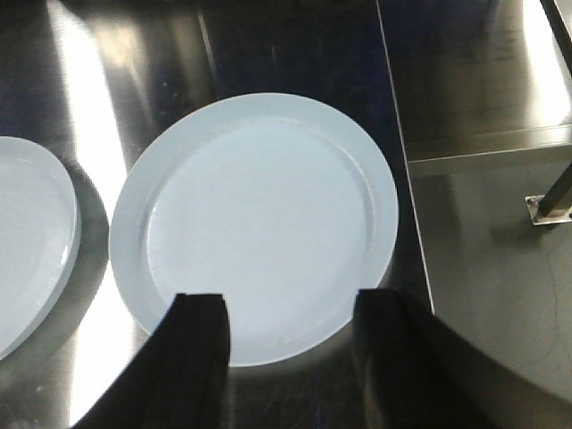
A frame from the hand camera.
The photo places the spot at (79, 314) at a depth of 286 mm.
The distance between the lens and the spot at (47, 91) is 387 mm.
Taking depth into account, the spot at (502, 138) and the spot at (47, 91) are 677 mm apart.
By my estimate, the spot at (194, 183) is 312 mm from the camera.
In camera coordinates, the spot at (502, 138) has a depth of 755 mm.
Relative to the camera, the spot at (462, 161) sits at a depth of 753 mm.
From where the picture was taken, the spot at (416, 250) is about 268 mm away.
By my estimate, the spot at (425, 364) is 81 mm from the camera.
